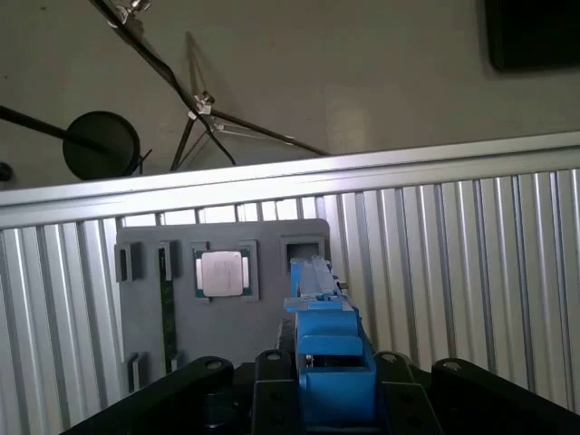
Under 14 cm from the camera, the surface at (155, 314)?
no
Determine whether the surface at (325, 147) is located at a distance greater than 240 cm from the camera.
no
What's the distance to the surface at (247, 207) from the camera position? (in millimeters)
Depth: 351 mm.
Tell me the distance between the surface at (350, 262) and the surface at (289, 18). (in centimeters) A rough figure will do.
The distance is about 106 cm.
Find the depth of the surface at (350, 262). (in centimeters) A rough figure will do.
The camera is 36 cm from the surface at (350, 262).
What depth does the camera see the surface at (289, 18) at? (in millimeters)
Roughly 1152 mm.
